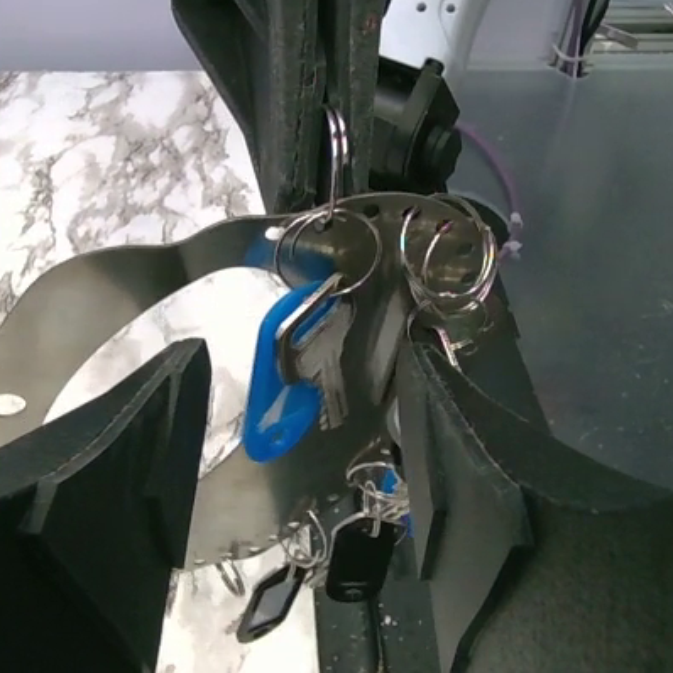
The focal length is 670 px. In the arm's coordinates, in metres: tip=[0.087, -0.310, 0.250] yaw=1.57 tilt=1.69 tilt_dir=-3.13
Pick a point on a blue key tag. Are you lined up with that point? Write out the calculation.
Blue key tag: at (283, 411)
Spot straight below the gripper: (302, 359)
Gap right in the image ≈ -0.004 m
Gap up in the image ≈ -0.011 m
Image right, in the arm's axes = (cos(yaw), sin(yaw)) = (cos(1.57), sin(1.57)) = (0.001, 1.000)
Image up, in the arm's axes = (-sin(yaw), cos(yaw)) = (-1.000, 0.001)
Move = gap right · image right + gap up · image up = -0.004 · (0.001, 1.000) + (-0.011) · (-1.000, 0.001) = (0.011, -0.004) m
Goal = tip + move = (0.087, -0.310) + (0.011, -0.004) = (0.098, -0.314) m
Distance to move = √(0.011² + (-0.004)²) = 0.012 m
Lined up (within 0.02 m)? 0.012 < 0.02, so yes
